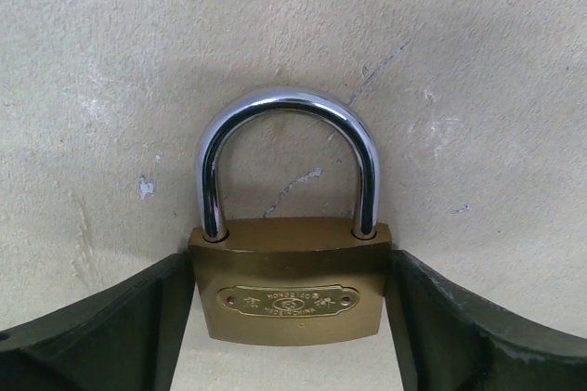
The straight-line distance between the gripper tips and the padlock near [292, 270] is 1.5 cm.
